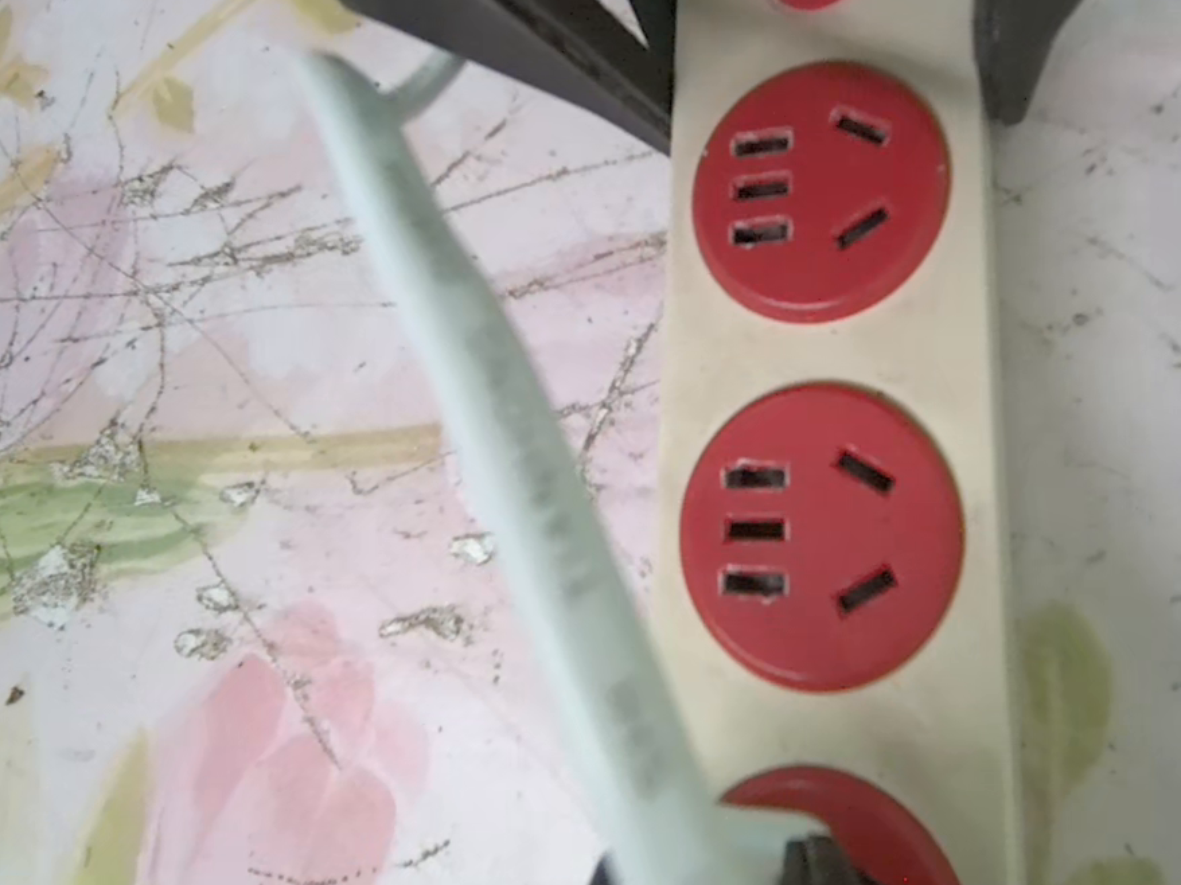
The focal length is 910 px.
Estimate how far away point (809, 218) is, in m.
0.123
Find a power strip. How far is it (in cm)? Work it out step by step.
Position in the image: (833, 506)
Endpoints: (662, 520), (1003, 501)
Apparent size = sqrt((1003 - 662)^2 + (520 - 501)^2) = 342 px
True size: about 4.3 cm
Depth = focal length * true size / apparent size = 910 * 4.3 / 342 = 11.4 cm
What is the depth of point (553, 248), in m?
0.183
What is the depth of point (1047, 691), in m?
0.136
